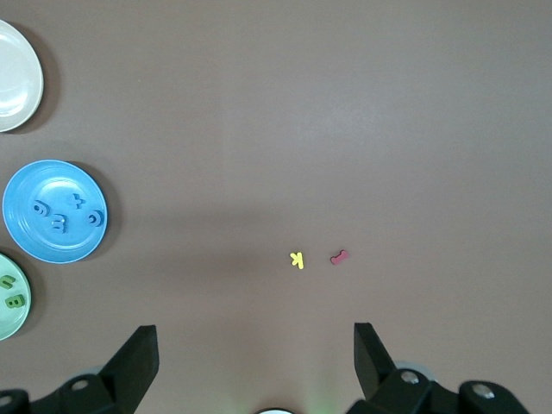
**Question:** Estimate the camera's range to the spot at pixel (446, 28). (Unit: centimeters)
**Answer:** Roughly 58.6 cm from the viewpoint.

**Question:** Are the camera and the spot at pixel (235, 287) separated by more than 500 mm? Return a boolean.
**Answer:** true

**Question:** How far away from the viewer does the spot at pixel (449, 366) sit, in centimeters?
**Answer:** Approximately 68.4 cm.

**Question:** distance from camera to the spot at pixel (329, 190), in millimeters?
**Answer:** It's 633 mm away.

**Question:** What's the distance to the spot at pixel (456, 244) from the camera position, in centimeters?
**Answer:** Around 64.5 cm.

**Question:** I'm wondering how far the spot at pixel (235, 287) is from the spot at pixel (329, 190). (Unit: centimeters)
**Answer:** 26.7 cm

